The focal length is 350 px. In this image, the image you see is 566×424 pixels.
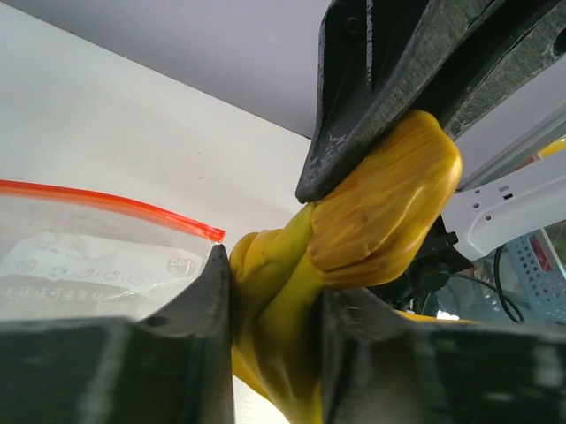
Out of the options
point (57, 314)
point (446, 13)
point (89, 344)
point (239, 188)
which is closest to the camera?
point (89, 344)

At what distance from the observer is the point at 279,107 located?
0.64 metres

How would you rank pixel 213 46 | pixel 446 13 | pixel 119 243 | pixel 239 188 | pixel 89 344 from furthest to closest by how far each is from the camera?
pixel 213 46
pixel 239 188
pixel 119 243
pixel 446 13
pixel 89 344

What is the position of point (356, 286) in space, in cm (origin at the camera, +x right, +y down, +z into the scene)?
(1.9, 2.0, 9.3)

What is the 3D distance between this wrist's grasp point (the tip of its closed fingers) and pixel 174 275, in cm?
16.3

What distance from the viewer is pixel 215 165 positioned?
0.48 metres

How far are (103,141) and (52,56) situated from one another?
160 millimetres

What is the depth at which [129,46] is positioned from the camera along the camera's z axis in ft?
1.84

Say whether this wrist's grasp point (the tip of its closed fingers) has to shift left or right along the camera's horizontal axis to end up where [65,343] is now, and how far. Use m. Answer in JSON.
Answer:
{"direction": "left", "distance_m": 0.020}

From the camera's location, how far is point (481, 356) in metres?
0.03

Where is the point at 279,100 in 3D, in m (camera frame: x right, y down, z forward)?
(-0.012, -0.204, 0.623)

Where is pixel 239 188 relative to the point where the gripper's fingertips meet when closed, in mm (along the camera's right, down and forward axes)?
(-62, -52, 330)

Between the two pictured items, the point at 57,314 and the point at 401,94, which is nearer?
the point at 401,94

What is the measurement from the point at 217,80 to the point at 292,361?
0.58 m

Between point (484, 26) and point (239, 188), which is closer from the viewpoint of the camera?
point (484, 26)

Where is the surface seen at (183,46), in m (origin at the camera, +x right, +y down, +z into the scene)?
(-0.168, -0.273, 0.561)

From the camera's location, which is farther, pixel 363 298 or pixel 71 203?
pixel 71 203

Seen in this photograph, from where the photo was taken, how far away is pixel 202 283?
3.96 inches

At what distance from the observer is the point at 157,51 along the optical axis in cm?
56.8

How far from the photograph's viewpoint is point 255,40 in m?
0.55

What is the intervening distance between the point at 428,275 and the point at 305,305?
32.2 cm

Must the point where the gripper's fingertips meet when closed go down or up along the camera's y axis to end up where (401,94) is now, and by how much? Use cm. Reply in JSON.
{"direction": "up", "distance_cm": 5.0}

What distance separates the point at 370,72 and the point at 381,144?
0.077 feet

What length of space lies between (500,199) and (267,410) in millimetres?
309

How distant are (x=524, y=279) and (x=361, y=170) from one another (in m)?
0.66

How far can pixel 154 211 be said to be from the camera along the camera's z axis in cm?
30.3

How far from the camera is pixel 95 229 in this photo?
0.28 meters
